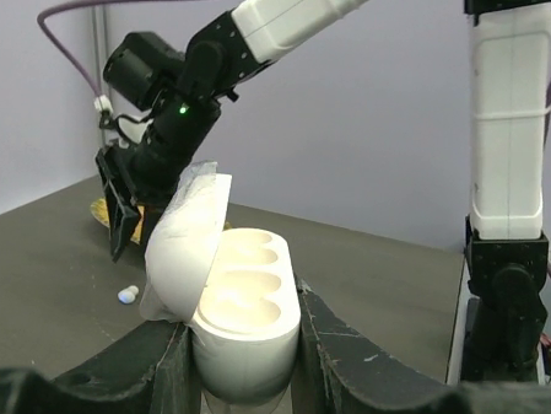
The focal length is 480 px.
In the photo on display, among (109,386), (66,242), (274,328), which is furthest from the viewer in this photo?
(66,242)

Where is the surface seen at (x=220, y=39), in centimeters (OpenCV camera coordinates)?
(-5.0, -15.0, 43.5)

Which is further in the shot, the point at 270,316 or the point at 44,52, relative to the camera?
the point at 44,52

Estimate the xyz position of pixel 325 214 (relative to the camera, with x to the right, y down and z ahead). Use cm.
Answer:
(9.0, 1.4, 87.6)

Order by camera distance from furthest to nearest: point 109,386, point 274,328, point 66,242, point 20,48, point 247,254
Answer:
point 20,48 → point 66,242 → point 247,254 → point 274,328 → point 109,386

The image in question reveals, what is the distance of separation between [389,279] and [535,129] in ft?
0.997

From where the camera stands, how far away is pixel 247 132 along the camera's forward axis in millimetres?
886

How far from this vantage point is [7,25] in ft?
2.484

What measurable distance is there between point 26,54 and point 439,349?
78.3 cm

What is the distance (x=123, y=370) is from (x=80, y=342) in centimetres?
46.5

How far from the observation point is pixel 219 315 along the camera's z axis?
0.099 metres

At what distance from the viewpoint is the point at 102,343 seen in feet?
1.611

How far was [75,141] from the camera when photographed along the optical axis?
939 mm

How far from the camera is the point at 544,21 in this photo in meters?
0.373

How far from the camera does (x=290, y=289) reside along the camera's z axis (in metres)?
0.111

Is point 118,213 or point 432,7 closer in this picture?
point 118,213

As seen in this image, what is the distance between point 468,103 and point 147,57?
19.13 inches

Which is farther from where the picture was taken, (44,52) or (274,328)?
(44,52)

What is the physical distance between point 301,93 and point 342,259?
0.299 m

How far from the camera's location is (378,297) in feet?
2.004

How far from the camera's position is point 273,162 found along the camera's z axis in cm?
88.5

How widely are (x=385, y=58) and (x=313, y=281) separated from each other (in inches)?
14.45

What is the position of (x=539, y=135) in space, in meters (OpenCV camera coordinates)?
(0.215, -0.058, 0.406)
